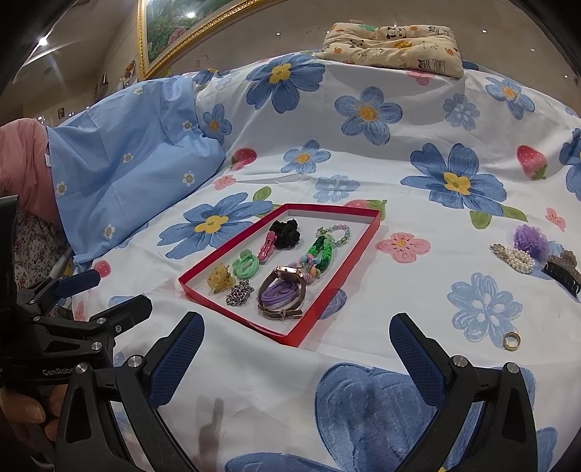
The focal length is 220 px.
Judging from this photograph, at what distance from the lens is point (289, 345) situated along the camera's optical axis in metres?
0.192

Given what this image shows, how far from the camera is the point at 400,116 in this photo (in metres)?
0.471

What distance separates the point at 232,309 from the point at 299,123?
0.560m

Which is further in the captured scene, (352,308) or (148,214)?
(148,214)

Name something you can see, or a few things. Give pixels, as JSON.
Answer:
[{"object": "gold ring", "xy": [511, 341]}, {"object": "pearl barrette", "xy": [516, 259]}, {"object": "purple flower clip", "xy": [531, 238]}]

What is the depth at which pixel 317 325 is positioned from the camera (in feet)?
0.730

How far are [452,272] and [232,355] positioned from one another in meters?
0.280

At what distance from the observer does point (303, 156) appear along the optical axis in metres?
0.615

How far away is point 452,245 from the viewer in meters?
0.283

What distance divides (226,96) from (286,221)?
1.902 feet

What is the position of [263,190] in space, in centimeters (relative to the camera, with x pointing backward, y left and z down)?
(-59.2, 8.5, -15.9)

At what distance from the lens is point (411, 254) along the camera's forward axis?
0.293m

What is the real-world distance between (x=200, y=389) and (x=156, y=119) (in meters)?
0.972

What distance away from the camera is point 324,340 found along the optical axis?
205 millimetres

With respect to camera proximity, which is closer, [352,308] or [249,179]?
[352,308]

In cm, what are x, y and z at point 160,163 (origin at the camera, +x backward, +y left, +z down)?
(-62.5, 46.1, -29.4)

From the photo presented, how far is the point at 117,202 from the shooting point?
505mm
